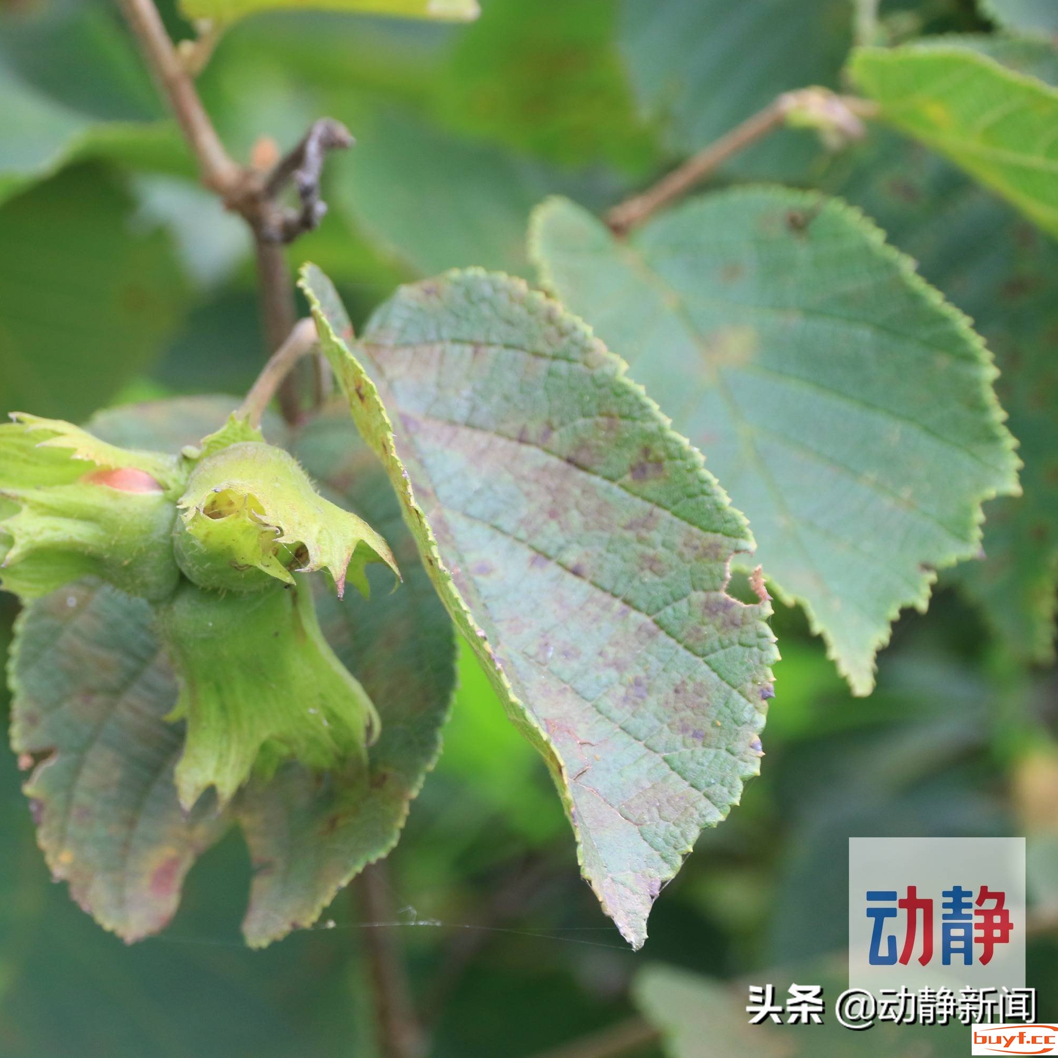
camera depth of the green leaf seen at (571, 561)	0.20 metres.
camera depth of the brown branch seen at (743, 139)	0.26 metres.
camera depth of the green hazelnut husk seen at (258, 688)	0.20 metres.
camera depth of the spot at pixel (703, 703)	0.20 metres.
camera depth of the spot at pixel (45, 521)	0.20 metres.
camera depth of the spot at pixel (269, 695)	0.20 metres.
